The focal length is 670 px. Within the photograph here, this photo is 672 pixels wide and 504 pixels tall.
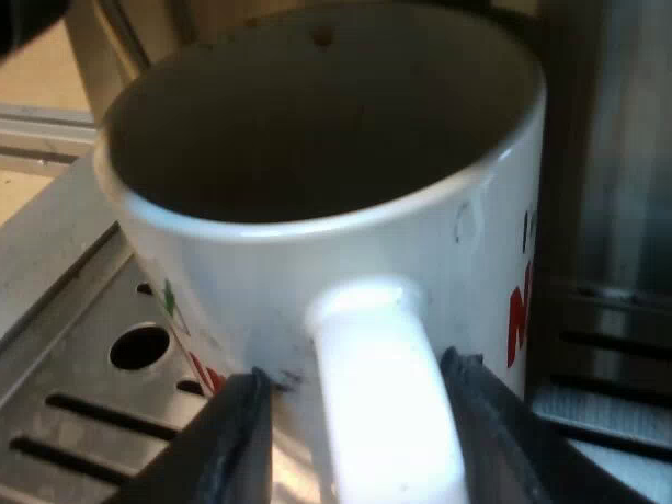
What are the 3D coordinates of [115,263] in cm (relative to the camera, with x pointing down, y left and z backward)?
(0.4, 8.3, -25.6)

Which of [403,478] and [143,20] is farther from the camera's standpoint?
[143,20]

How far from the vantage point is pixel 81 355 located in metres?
0.22

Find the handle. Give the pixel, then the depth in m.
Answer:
(384, 386), 0.099 m

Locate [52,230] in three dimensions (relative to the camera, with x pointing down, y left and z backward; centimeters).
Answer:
(-0.9, 12.1, -29.0)

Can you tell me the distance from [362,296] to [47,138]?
36.8 centimetres

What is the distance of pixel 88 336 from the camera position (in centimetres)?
22.7

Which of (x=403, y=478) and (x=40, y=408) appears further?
(x=40, y=408)

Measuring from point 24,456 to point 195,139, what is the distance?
0.10 m

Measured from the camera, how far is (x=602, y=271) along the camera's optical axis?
0.660 feet

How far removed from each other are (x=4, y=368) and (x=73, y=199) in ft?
0.34

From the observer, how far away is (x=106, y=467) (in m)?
0.18

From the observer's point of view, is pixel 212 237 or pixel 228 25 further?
pixel 228 25

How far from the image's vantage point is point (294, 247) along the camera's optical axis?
0.345 feet

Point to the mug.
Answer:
(318, 134)

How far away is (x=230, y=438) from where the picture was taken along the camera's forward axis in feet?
0.32

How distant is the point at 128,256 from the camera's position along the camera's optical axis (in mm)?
256

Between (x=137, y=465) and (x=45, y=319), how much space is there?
8.4 cm

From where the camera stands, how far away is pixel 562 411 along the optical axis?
179 millimetres
